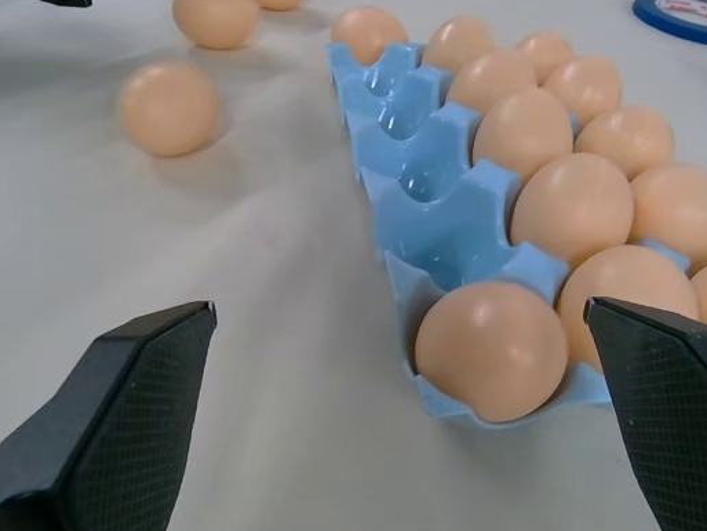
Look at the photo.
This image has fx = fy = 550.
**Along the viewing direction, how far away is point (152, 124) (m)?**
It's roughly 0.243 m from the lens.

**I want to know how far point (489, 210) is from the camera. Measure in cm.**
Point (489, 210) sits about 19.1 cm away.

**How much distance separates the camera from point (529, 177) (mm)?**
It's roughly 211 mm from the lens.

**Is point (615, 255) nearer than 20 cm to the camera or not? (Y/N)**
Y.

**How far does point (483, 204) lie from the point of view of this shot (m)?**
That's 0.192 m.

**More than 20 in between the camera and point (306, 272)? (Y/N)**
N.

